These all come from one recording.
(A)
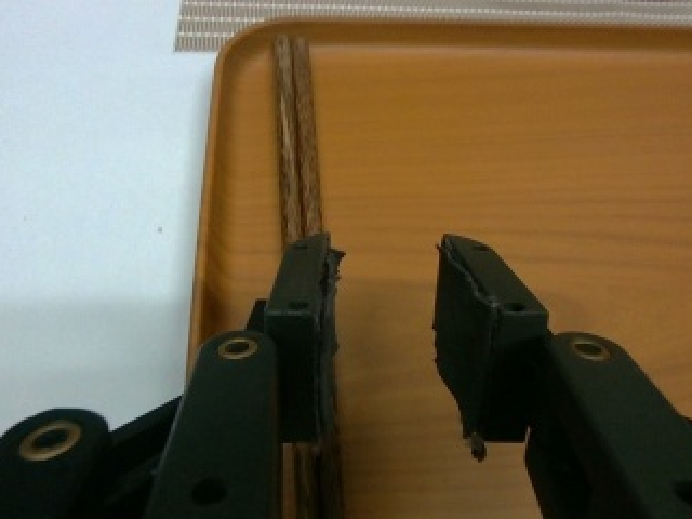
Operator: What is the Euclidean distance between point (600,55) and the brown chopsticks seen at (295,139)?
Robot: roughly 157 mm
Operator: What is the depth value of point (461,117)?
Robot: roughly 193 mm
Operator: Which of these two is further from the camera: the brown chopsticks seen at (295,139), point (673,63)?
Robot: point (673,63)
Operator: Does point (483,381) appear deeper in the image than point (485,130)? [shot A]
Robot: no
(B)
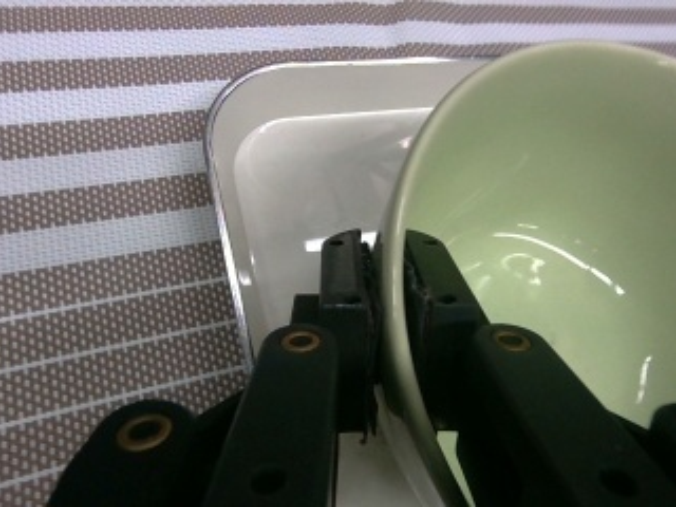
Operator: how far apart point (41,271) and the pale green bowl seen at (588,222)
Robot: roughly 154 mm
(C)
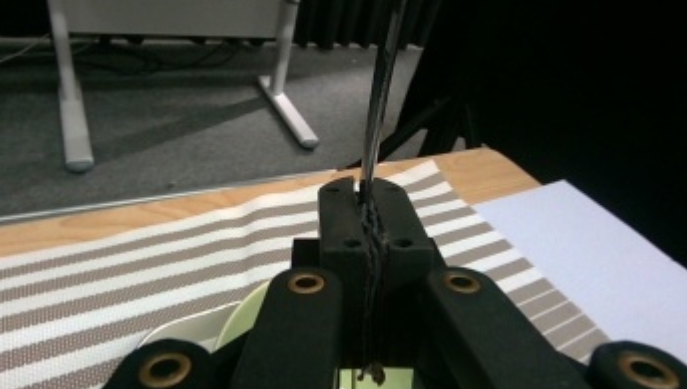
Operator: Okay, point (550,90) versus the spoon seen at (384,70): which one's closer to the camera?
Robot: the spoon seen at (384,70)
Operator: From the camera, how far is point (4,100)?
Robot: roughly 1323 mm
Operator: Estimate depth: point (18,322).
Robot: roughly 219 mm
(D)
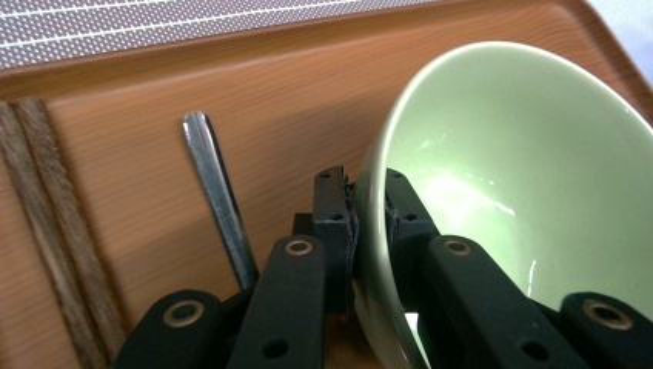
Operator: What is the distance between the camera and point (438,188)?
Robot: roughly 144 mm
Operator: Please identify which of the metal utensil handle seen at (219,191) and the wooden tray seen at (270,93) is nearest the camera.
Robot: the metal utensil handle
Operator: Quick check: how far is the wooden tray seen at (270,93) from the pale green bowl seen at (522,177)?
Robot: roughly 108 mm
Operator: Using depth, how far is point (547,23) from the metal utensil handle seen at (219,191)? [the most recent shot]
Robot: roughly 261 mm
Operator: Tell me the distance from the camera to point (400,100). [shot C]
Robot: roughly 1994 mm
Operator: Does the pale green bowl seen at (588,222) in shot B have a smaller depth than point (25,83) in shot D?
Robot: no
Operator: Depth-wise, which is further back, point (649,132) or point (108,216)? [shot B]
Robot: point (108,216)
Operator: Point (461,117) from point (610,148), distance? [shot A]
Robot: roughly 61 mm
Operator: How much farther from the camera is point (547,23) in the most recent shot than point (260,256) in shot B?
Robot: 105 mm
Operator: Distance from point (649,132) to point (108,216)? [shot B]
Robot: roughly 139 mm
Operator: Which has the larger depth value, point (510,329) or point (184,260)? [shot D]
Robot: point (184,260)
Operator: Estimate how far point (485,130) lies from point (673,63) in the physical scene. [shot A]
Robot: roughly 116 mm
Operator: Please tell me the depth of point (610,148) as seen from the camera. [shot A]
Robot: roughly 190 mm
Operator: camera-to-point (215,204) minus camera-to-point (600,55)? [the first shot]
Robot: roughly -73 mm
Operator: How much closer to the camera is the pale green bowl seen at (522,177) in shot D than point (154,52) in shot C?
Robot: 1671 mm
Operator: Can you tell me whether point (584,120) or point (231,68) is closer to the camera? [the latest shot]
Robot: point (584,120)
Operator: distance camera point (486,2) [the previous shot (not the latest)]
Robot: roughly 1233 mm
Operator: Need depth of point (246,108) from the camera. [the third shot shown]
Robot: roughly 1634 mm
